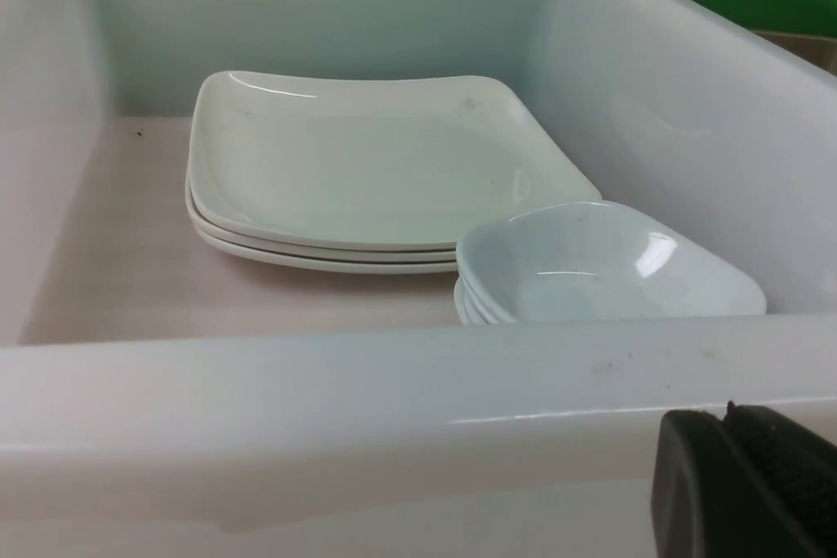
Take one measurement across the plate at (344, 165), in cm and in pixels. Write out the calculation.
True size ≈ 23.5 cm
Edge pixels: (189, 159), (574, 167)
Size in the image = √((574 − 189)² + (167 − 159)²) = 385 px
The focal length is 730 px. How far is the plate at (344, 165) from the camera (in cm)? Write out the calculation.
Depth = focal length × true size ÷ size in the image = 730 × 23.5 ÷ 385 = 44.6 cm
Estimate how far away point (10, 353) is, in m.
0.133
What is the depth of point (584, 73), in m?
0.524
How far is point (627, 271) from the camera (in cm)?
38.0
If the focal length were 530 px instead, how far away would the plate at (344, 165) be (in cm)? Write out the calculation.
Depth = focal length × true size ÷ size in the image = 530 × 23.5 ÷ 385 = 32.4 cm
